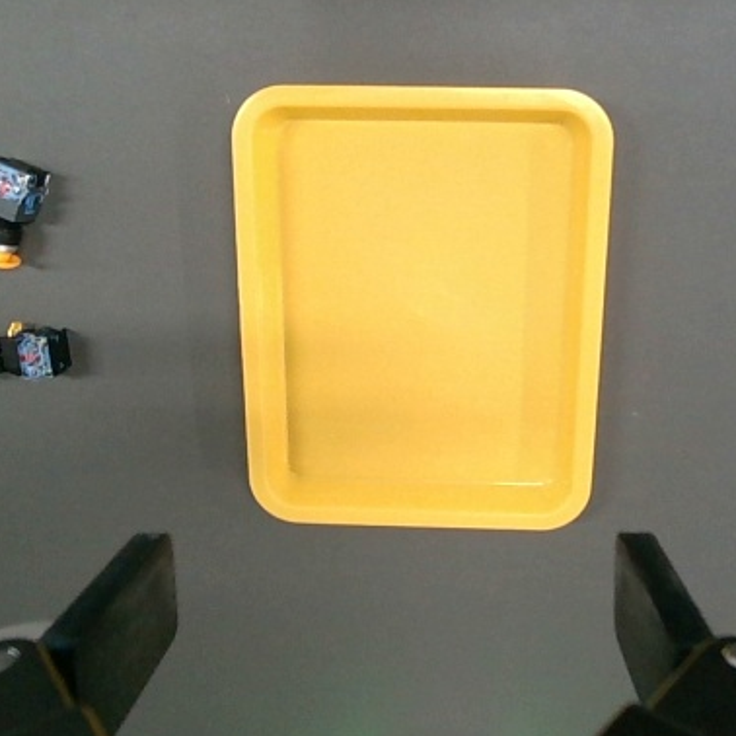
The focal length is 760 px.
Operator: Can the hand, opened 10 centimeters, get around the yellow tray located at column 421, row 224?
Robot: No
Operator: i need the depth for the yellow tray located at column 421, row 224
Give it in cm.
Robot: 56 centimeters
